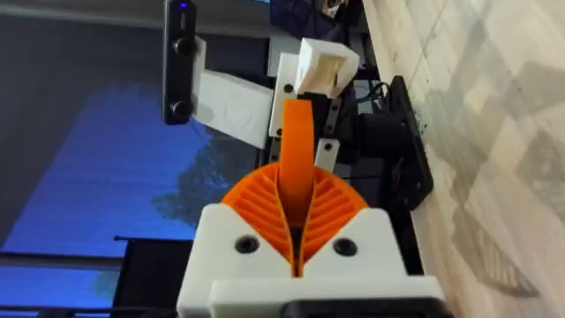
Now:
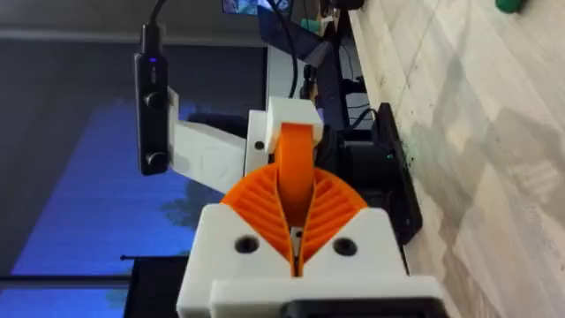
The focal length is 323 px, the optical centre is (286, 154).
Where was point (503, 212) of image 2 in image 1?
[521, 160]
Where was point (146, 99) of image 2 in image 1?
[174, 45]
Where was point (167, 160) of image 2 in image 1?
[189, 111]
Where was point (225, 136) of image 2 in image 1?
[251, 85]
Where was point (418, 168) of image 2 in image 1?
[431, 134]
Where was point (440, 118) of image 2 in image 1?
[457, 82]
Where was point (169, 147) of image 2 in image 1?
[193, 97]
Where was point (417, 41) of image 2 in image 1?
[436, 10]
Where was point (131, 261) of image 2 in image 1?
[125, 242]
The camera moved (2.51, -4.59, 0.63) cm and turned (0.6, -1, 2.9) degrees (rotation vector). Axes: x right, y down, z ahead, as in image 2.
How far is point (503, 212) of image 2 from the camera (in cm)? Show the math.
Match in image 1: (521, 160)
Lens distortion: small
With the camera's turn undone = (521, 160) rotated by (-0.6, 1, -2.9) degrees = (530, 151)
Disparity in y = 151 - 212 = -61 px
Pixels from centre = 151 - 154 = -3 px
Depth = (focal length · move down - pixels from centre · move ahead) / disparity = (323 · (-4.59) - (-3) · 0.63) / (-61) = (-1482.57 - (-1.89)) / (-61) = -1480.68 / (-61) = 24.3 cm
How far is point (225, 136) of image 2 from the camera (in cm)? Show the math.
Match in image 1: (251, 85)
Lens distortion: small
With the camera's turn undone = (251, 85) rotated by (-0.6, 1, -2.9) degrees = (253, 90)
Disparity in y = 90 - 136 = -46 px
Pixels from centre = 90 - 154 = -64 px
Depth = (focal length · move down - pixels from centre · move ahead) / disparity = (323 · (-4.59) - (-64) · 0.63) / (-46) = (-1482.57 - (-40.32)) / (-46) = -1442.25 / (-46) = 31.4 cm
